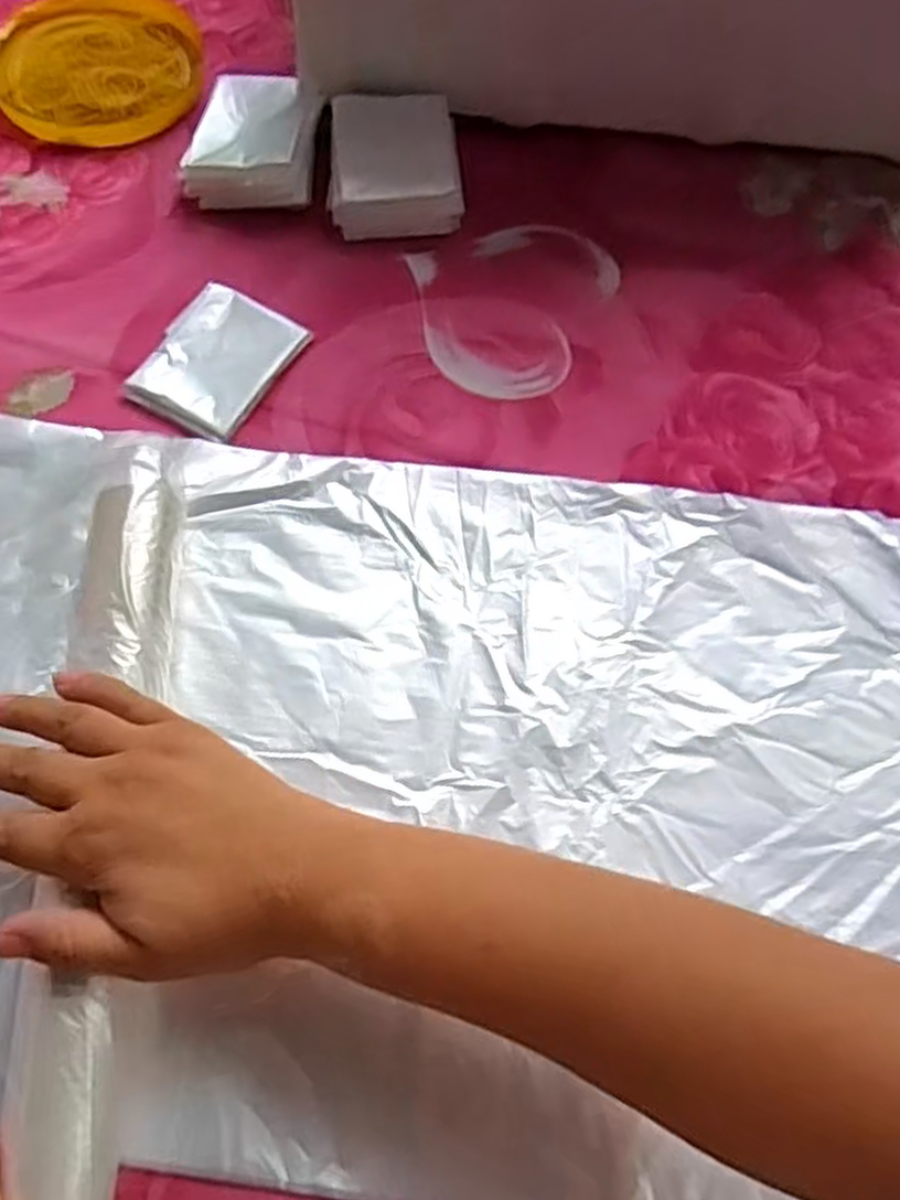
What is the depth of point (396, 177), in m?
0.486
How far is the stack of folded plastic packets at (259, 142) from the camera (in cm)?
51.1
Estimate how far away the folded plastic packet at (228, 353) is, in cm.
45.8
